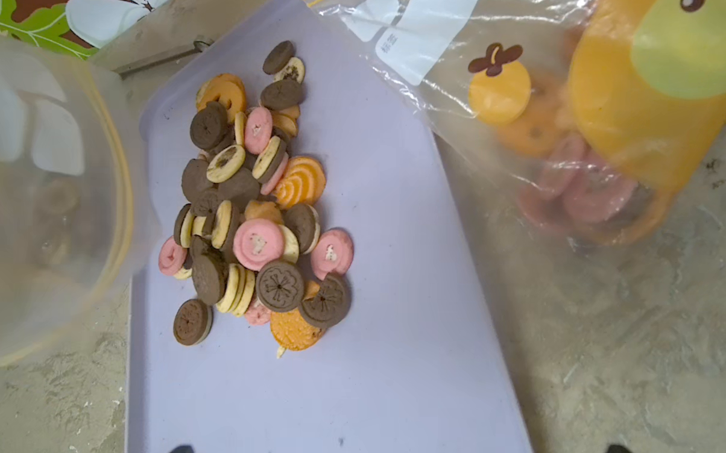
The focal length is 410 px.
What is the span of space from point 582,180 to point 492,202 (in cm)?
5.9

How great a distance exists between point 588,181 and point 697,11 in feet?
0.214

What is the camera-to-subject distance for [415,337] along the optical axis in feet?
0.698

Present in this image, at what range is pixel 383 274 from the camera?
0.771 ft

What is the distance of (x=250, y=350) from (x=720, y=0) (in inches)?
11.31

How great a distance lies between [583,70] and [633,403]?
129 millimetres

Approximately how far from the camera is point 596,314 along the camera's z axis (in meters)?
0.173

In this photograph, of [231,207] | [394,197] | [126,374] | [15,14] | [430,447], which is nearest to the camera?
[430,447]

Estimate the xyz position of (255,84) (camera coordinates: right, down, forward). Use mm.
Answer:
(-87, -109, 350)

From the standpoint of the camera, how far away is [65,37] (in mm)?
589

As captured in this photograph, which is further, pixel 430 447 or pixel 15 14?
pixel 15 14

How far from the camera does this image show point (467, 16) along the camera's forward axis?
184 mm

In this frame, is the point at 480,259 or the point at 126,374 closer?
the point at 480,259

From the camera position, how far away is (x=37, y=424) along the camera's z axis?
38.8cm

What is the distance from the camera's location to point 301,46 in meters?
0.334

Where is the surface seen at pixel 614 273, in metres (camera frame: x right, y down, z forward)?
(0.114, 0.020, 0.174)

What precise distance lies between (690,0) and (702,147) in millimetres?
49

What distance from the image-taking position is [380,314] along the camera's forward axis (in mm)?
229

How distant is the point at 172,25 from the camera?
0.467 metres

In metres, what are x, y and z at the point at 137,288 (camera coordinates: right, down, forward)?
(-0.185, 0.049, 0.354)

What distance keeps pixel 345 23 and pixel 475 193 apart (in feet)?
0.349

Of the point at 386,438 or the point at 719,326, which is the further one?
the point at 386,438

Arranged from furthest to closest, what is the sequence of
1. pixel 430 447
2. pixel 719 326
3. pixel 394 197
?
pixel 394 197 > pixel 430 447 > pixel 719 326
